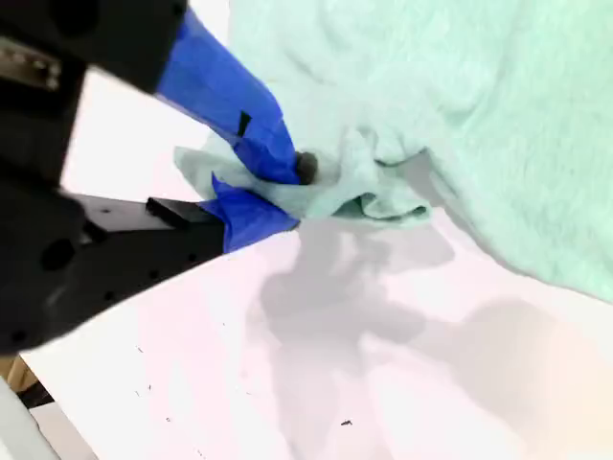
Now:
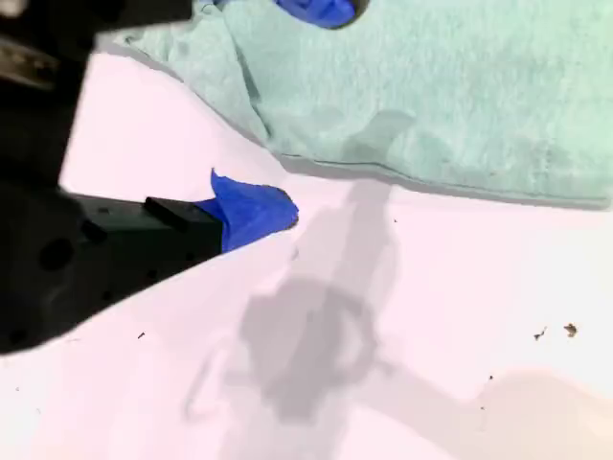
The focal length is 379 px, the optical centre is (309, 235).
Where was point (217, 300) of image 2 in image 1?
[489, 417]
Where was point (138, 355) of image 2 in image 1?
[346, 437]
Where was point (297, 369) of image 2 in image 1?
out of view
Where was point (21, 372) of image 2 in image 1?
[167, 392]
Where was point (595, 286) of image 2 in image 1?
out of view
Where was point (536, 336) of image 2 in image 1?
out of view
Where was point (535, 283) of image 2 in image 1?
out of view
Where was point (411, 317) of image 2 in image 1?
out of view
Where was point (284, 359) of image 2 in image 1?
out of view
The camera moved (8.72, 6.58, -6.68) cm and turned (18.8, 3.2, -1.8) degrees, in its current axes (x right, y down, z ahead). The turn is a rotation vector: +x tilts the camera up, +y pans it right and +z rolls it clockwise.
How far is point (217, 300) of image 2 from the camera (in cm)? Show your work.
In image 1: (489, 417)
Lens distortion: small
Without the rotation = (489, 417) rotated by (-18.8, -3.2, 1.8) degrees = (497, 605)
Parallax in y = 605 - 300 = 305 px
Pixels from centre = 605 - 235 = 370 px
Depth = (focal length * move down - pixels from centre * move ahead) / parallax = (379 * 6.58 - 370 * (-6.68)) / 305 = (2493.82 - (-2471.6)) / 305 = 4965.42 / 305 = 16.3 cm
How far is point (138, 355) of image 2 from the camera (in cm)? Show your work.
In image 1: (346, 437)
Lens distortion: small
Without the rotation = (346, 437) rotated by (-18.8, -3.2, 1.8) degrees = (322, 639)
Parallax in y = 639 - 355 = 284 px
Pixels from centre = 639 - 235 = 404 px
Depth = (focal length * move down - pixels from centre * move ahead) / parallax = (379 * 6.58 - 404 * (-6.68)) / 284 = (2493.82 - (-2698.72)) / 284 = 5192.54 / 284 = 18.3 cm
